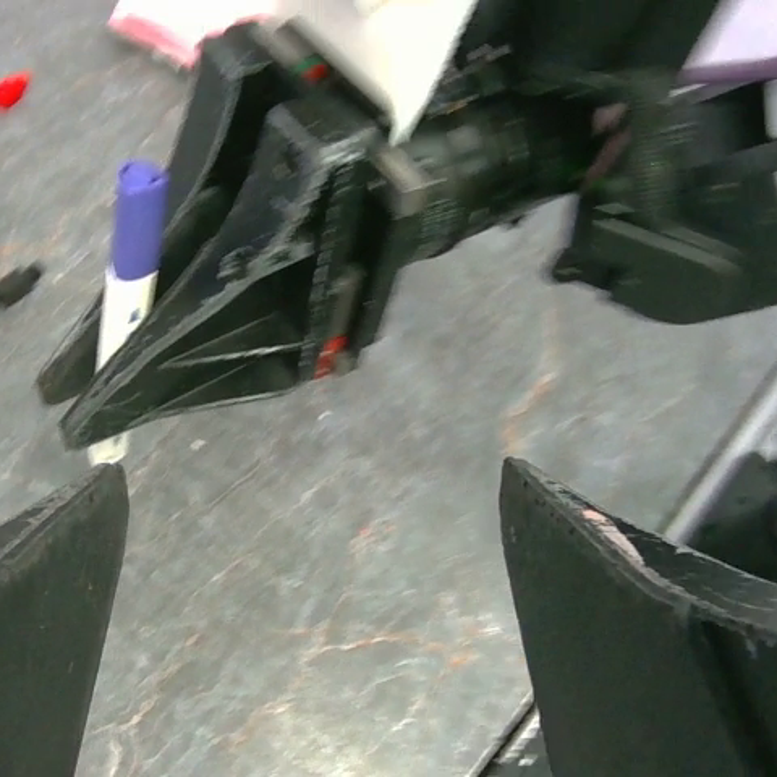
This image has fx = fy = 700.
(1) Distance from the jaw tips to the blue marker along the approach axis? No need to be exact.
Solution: Approximately 68 mm
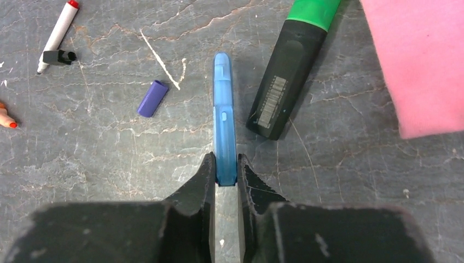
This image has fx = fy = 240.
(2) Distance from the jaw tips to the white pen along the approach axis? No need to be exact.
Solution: Approximately 151 mm
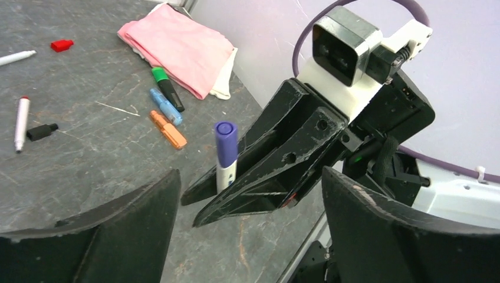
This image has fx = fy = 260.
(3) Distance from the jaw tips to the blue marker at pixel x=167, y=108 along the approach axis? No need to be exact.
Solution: Approximately 266 mm
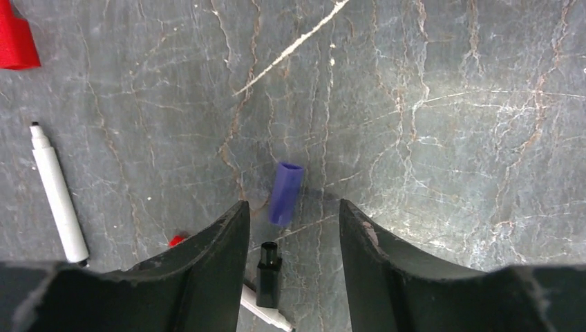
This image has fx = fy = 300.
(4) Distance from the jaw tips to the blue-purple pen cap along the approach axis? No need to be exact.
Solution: Approximately 10 mm
